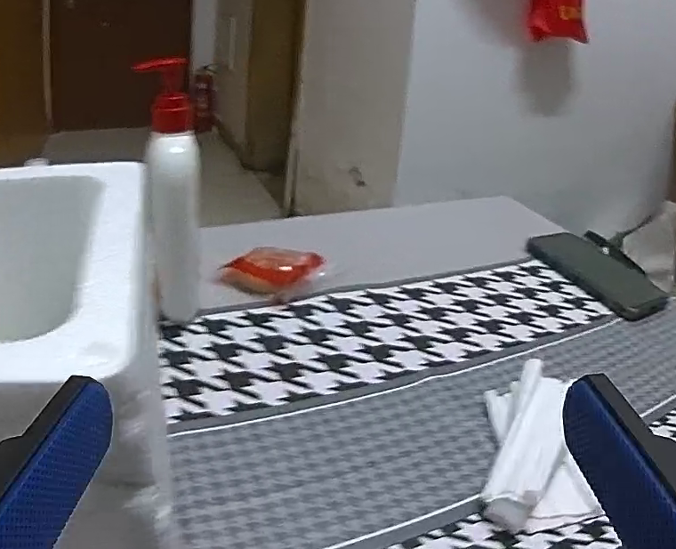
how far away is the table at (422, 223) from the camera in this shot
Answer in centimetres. 62.9
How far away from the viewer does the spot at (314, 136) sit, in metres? 2.064
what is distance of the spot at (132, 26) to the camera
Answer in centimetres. 327.8
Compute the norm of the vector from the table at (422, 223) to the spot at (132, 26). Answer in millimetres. 3448
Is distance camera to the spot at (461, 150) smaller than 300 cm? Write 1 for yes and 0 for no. 1
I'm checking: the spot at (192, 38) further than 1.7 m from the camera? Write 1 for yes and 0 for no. 1
